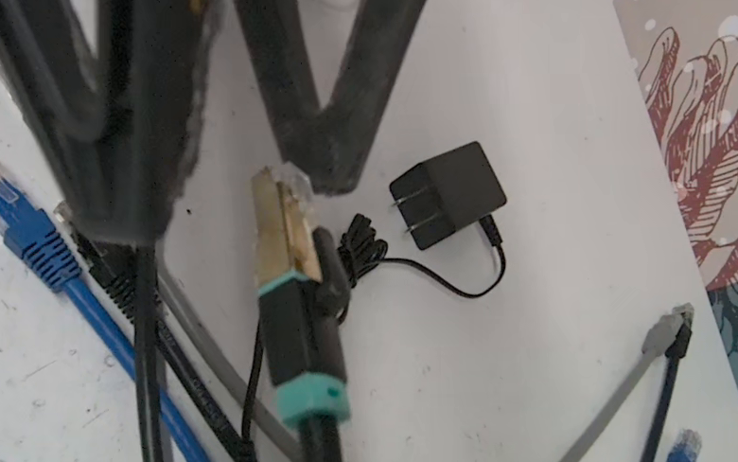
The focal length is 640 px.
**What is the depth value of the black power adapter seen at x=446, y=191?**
Looks like 30.1 cm.

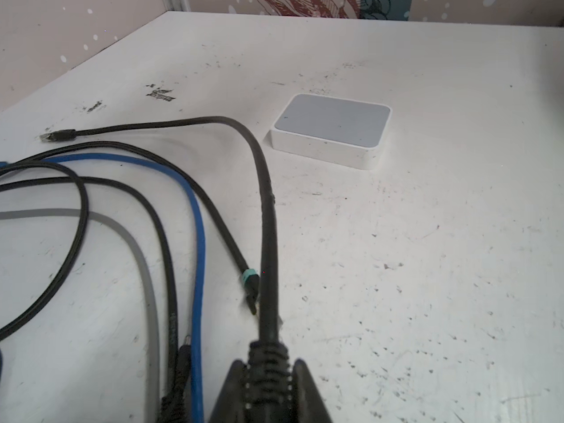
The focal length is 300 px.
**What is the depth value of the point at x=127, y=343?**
Looks like 19.2 cm.

